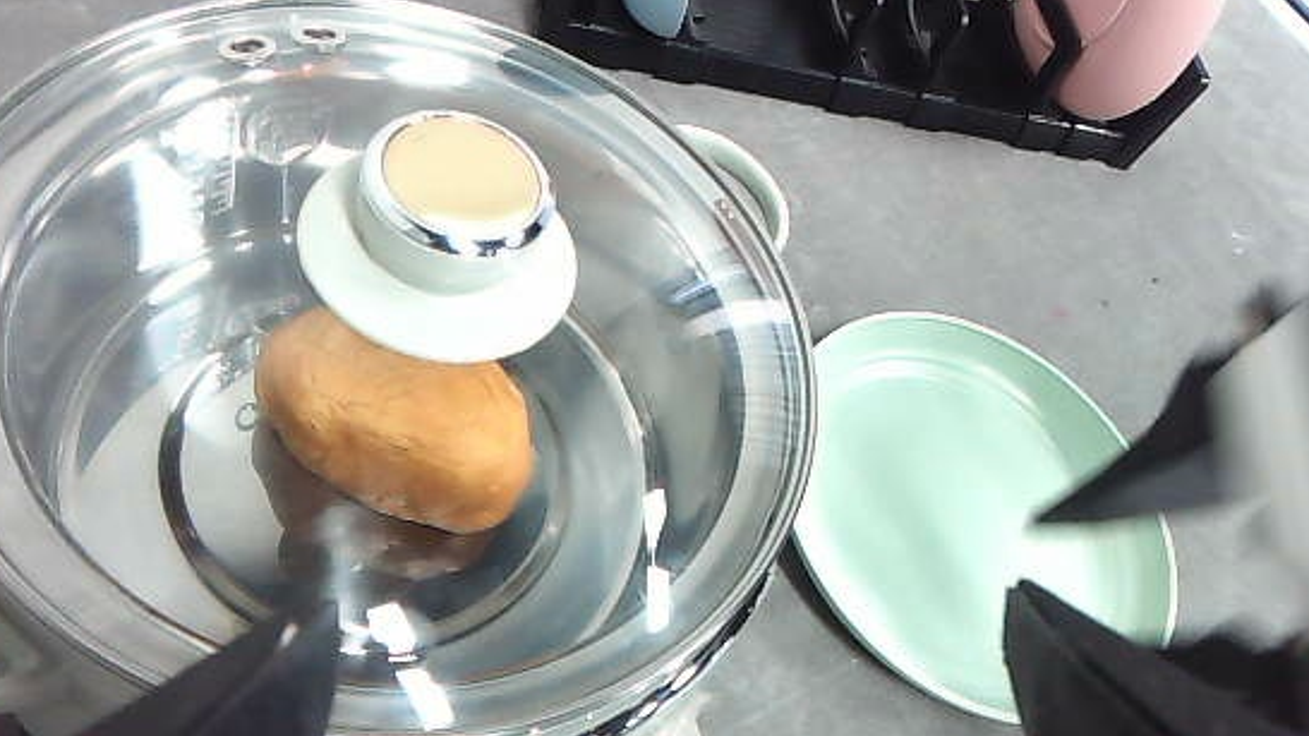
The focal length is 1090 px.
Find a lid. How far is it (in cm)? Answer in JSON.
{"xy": [99, 272], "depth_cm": 33.1}
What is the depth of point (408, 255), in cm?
26.1
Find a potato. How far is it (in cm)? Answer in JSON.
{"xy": [420, 439], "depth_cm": 33.4}
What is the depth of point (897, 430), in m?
0.54
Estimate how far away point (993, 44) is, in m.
0.72
